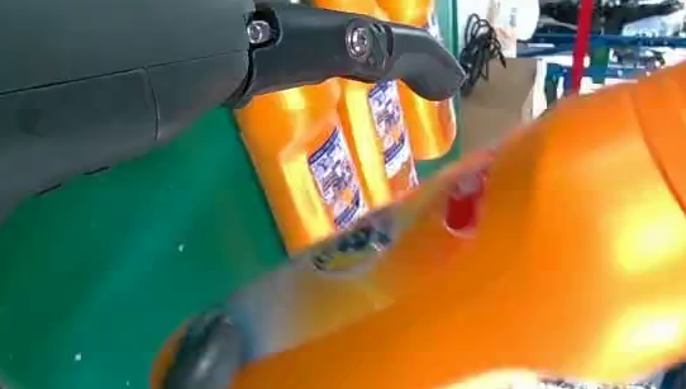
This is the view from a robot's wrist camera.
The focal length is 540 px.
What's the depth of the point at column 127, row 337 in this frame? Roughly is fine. 33 cm.
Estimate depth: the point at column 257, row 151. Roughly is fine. 40 cm.
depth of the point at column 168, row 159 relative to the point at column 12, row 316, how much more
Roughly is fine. 9 cm.
